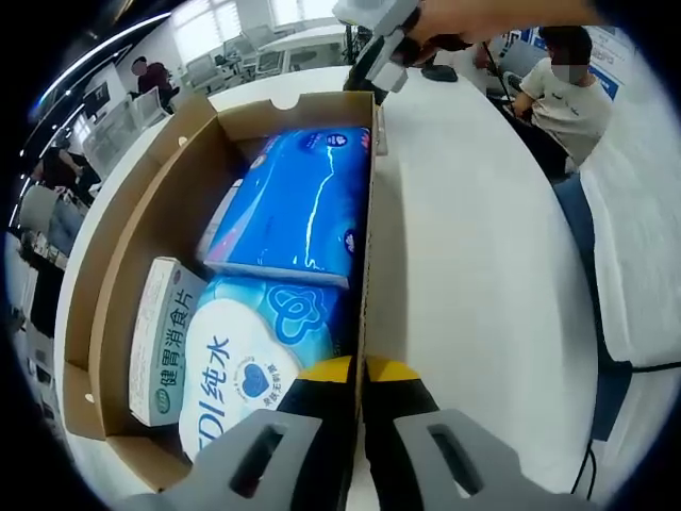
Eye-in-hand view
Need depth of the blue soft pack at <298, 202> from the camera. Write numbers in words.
Thirteen centimetres
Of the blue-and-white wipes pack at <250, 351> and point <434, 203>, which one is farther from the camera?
Point <434, 203>
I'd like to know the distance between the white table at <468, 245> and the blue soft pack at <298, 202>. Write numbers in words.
Fourteen centimetres
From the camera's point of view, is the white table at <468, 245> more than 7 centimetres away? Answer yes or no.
Yes
